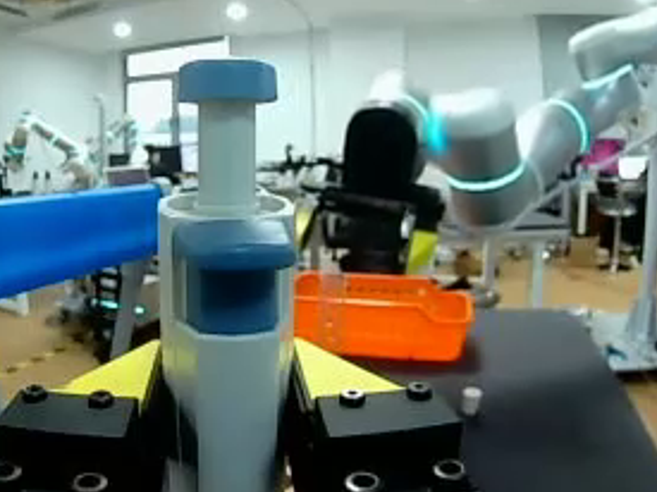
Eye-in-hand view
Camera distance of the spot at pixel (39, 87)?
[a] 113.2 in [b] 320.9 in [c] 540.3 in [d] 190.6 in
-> [d]
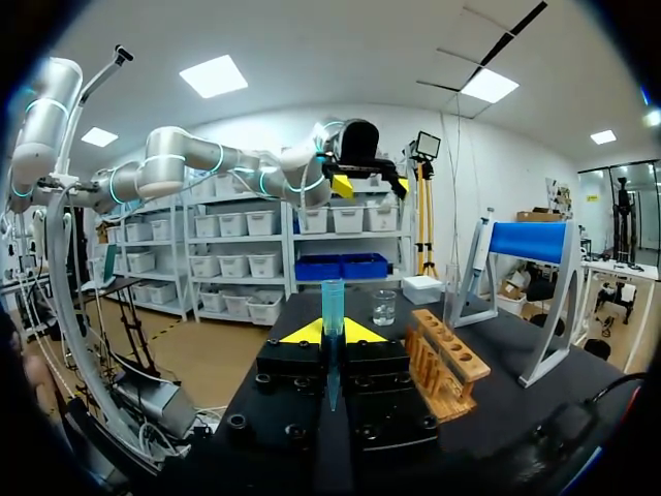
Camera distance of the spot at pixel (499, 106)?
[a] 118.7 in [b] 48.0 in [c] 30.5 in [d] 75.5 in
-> [d]
